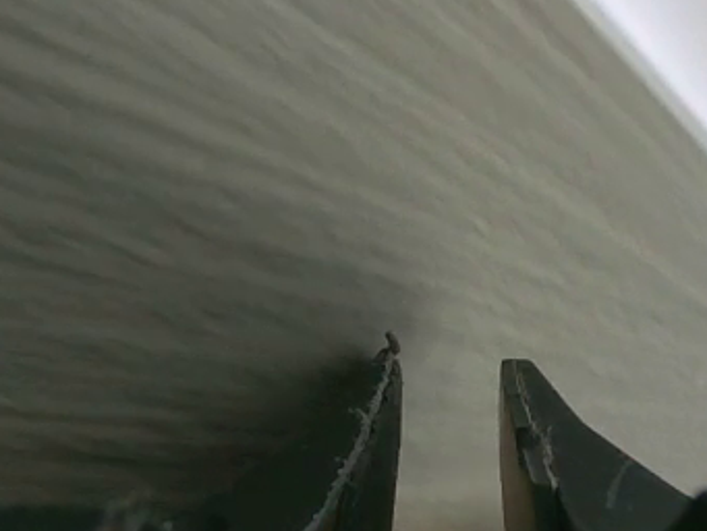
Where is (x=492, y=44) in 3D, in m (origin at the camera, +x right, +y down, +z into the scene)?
(0.027, -0.043, 0.157)

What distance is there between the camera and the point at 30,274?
0.102 metres

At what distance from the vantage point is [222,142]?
0.384 ft

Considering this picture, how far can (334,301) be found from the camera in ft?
0.452

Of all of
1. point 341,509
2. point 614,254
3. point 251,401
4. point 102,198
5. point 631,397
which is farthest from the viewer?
point 631,397

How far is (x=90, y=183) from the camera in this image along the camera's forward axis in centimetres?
10.5

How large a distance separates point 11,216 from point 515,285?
108 mm

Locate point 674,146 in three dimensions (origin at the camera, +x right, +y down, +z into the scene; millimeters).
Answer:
(93, -35, 226)

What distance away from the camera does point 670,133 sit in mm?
223

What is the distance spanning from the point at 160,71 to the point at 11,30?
1.9cm

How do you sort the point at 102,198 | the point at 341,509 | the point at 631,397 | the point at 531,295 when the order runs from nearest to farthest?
the point at 341,509
the point at 102,198
the point at 531,295
the point at 631,397

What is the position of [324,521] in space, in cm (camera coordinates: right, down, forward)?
(-0.2, 2.2, 7.3)

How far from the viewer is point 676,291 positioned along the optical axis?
24.3cm

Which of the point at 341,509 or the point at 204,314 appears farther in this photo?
the point at 204,314

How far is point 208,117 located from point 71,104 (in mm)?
19

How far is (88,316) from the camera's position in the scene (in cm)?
10.7

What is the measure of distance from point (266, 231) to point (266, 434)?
0.106ft

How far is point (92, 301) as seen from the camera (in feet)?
0.353

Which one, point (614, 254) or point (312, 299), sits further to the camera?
point (614, 254)

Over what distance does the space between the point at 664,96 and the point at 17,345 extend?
17.9 cm

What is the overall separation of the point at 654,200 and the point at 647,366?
0.051m

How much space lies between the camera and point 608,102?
194mm

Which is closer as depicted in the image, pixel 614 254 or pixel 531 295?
pixel 531 295
